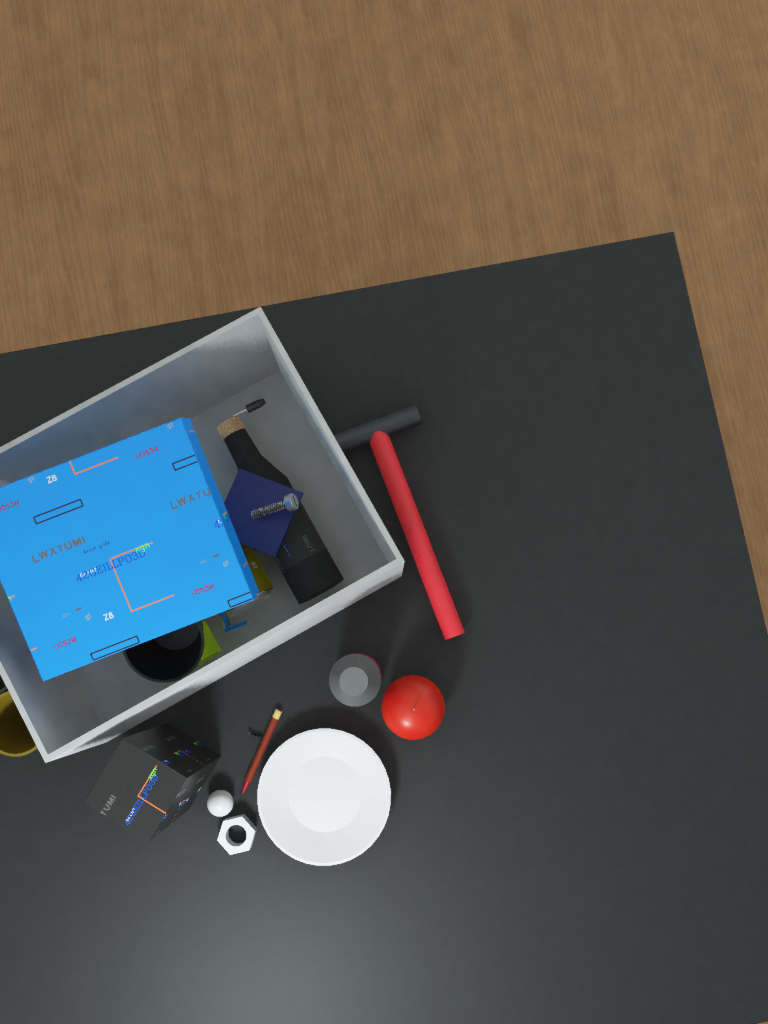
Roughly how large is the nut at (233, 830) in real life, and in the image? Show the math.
Real span ≈ 4.3 cm
Edge pixels: (224, 820), (249, 848)
Span in the image = √((249 - 224)² + (848 - 820)²) = 38 px
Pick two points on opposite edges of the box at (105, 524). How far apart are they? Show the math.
Real span ≈ 19.2 cm
Edge pixels: (80, 457), (150, 639)
Span in the image = √((150 - 80)² + (639 - 457)²) = 195 px
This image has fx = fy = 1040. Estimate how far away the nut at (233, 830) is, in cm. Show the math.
Distance = focal length × real span / span in the image = 1040 × 4.3 / 38 = 117.7 cm
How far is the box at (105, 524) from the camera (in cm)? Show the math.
Distance = focal length × real span / span in the image = 1040 × 19.2 / 195 = 102.4 cm
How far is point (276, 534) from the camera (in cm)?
117.4
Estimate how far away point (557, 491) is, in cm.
126.1
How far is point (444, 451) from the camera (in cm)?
126.7
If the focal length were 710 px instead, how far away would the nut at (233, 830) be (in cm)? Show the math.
Distance = focal length × real span / span in the image = 710 × 4.3 / 38 = 80.3 cm
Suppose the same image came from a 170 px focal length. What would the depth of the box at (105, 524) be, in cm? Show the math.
Distance = focal length × real span / span in the image = 170 × 19.2 / 195 = 16.7 cm
